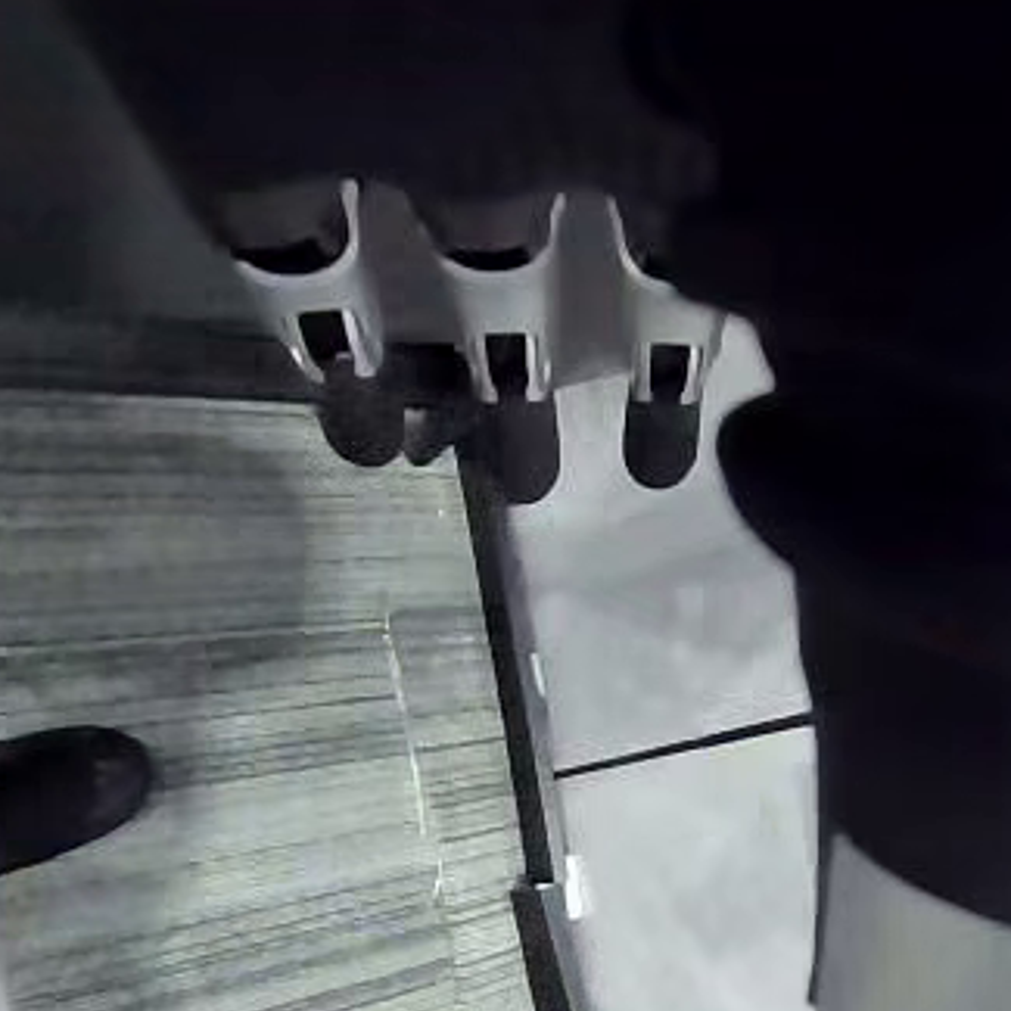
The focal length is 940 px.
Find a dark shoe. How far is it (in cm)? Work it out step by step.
Location: (48, 791)
Opposite edges: (45, 732), (75, 846)
Apparent size = √((75 - 45)² + (846 - 732)²) = 118 px
Real size ≈ 6.6 cm
Depth = focal length × real size / apparent size = 940 × 6.6 / 118 = 52.6 cm
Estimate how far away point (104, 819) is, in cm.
53.2
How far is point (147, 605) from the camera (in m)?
0.58
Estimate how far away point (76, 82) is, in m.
0.27
